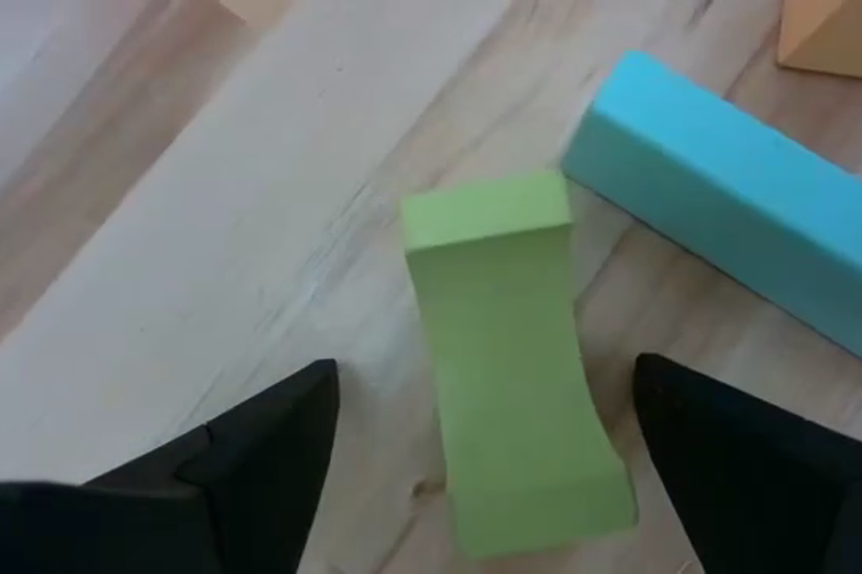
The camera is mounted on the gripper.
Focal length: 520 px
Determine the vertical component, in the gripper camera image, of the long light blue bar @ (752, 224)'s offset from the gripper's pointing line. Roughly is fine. The up/down offset of the long light blue bar @ (752, 224) from the tool axis, in the gripper frame, is 4 centimeters up.
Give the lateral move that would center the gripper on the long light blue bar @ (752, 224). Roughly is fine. The left/right displacement of the long light blue bar @ (752, 224) relative to the tool tip is 5 centimeters right.
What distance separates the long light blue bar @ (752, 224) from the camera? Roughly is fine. The camera sees the long light blue bar @ (752, 224) at a depth of 9 centimeters.
